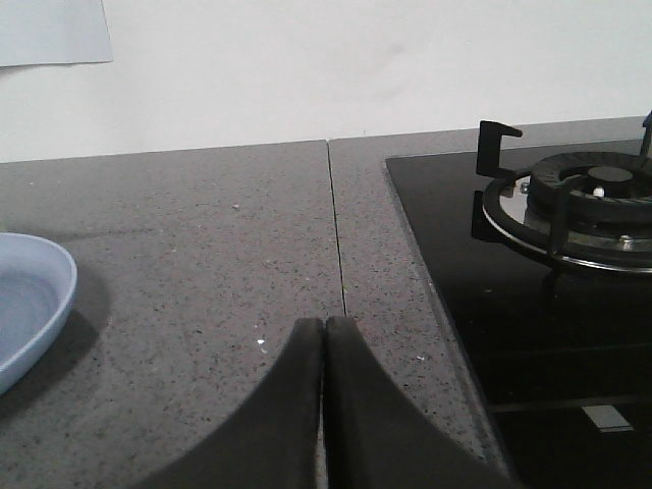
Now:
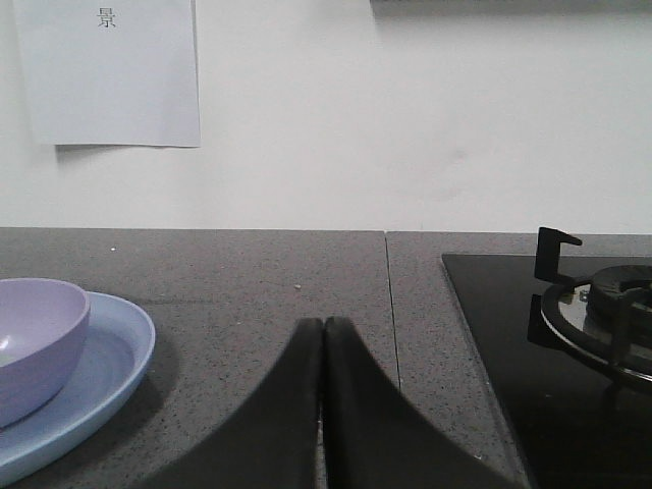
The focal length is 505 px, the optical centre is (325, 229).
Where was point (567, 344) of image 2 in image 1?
[509, 238]
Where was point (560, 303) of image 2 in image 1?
[502, 197]
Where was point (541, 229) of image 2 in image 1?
[482, 123]
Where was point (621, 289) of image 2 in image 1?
[561, 178]
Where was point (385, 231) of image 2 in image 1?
[327, 140]
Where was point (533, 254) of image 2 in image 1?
[475, 150]
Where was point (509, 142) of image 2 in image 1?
[449, 32]
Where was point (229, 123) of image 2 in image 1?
[142, 31]
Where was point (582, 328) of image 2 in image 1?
[522, 221]
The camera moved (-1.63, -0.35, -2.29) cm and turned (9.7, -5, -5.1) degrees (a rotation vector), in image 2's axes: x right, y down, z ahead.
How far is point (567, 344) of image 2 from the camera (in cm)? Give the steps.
Match in image 1: (509, 238)
Lens distortion: small
Without the rotation = (509, 238) rotated by (-9.7, 5, 5.1) degrees = (560, 346)
Shift in x = 560 - 567 = -7 px, too small to triangulate
Depth by eye ≈ 37.3 cm
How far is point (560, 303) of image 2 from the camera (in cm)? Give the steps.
Match in image 1: (502, 197)
Lens distortion: small
Without the rotation = (502, 197) rotated by (-9.7, 5, 5.1) degrees = (553, 302)
Shift in x = 553 - 560 = -7 px, too small to triangulate
Depth by eye ≈ 43.2 cm
